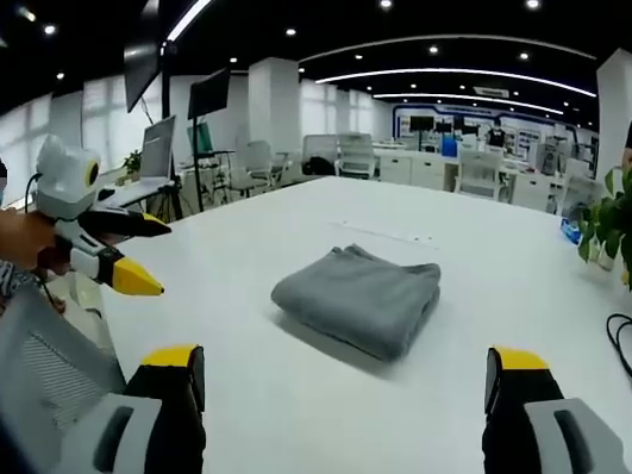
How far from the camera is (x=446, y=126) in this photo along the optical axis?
16.888ft

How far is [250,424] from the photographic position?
7.15 inches

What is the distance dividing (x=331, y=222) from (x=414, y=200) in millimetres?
377

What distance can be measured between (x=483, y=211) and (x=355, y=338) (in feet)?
2.43

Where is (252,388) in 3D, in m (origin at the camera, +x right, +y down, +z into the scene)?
(-0.068, 0.156, 0.221)

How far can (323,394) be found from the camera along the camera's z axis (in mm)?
214

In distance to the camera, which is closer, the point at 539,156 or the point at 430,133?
the point at 539,156

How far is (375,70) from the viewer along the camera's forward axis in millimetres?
4729

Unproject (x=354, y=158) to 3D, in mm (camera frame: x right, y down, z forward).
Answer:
(479, -1004, 3100)

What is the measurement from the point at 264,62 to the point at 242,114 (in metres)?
1.25

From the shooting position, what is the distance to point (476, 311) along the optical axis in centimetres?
29.9

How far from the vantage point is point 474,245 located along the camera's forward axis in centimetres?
49.6

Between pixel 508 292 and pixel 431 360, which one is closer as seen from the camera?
pixel 431 360

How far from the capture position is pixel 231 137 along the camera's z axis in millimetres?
4764

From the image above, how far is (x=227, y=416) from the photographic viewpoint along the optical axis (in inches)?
7.39

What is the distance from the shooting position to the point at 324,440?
0.17 m

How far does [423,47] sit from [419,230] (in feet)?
16.26

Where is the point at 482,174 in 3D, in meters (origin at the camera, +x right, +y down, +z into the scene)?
(1.816, -0.702, 2.268)

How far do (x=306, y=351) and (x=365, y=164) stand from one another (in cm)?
304.1

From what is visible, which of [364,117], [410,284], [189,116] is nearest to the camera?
[410,284]

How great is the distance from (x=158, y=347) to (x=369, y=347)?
0.893ft

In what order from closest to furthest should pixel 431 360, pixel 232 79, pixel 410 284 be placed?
pixel 431 360 → pixel 410 284 → pixel 232 79

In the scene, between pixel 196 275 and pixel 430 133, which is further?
pixel 430 133
